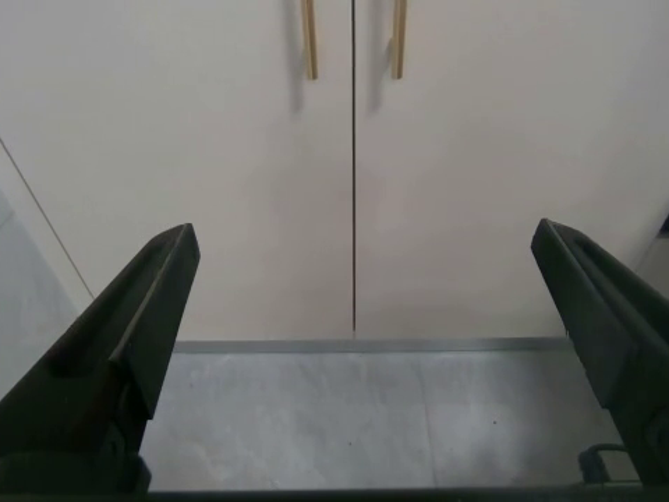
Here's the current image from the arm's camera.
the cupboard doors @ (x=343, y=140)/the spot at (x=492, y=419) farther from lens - The spot at (x=492, y=419)
